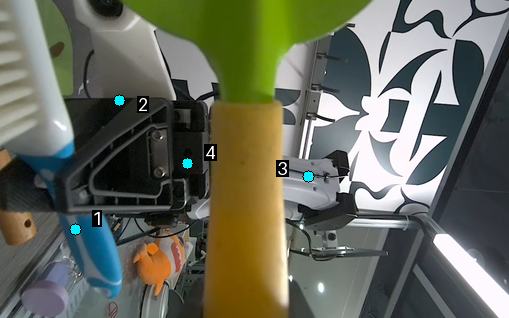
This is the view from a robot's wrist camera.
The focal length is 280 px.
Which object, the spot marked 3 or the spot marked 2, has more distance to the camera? spot marked 3
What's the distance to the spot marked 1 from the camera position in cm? 11.3
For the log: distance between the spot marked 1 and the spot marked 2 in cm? 7.2
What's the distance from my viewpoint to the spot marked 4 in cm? 18.3
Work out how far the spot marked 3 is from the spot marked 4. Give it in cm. 23.3
